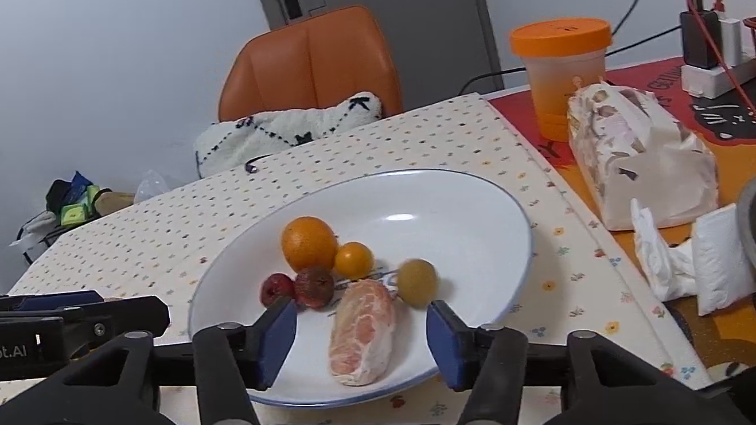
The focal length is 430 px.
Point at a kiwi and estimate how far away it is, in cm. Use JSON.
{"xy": [419, 282], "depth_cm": 23.3}
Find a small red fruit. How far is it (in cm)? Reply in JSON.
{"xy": [313, 285], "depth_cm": 25.5}
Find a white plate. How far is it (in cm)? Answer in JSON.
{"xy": [456, 220], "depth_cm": 28.0}
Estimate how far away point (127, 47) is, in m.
1.579
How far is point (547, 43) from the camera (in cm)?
32.9
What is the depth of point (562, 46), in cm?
32.3
